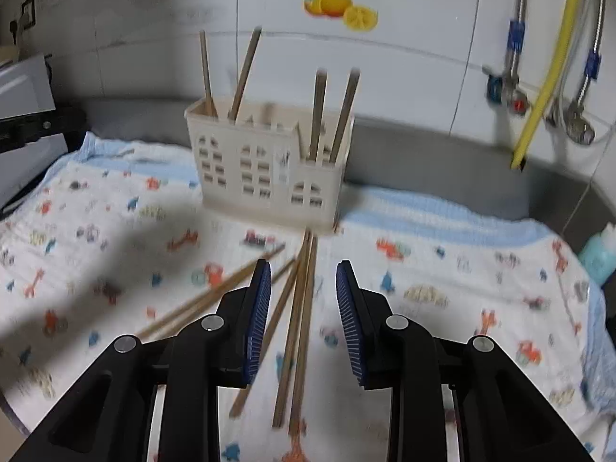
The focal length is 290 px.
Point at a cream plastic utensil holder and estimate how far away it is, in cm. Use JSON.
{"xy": [254, 169], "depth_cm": 33.1}
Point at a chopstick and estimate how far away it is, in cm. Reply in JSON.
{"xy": [257, 30], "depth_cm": 36.0}
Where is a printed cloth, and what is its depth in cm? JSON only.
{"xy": [115, 240], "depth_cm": 34.0}
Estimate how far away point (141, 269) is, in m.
0.308
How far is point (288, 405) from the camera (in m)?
0.204
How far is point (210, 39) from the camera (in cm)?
39.0
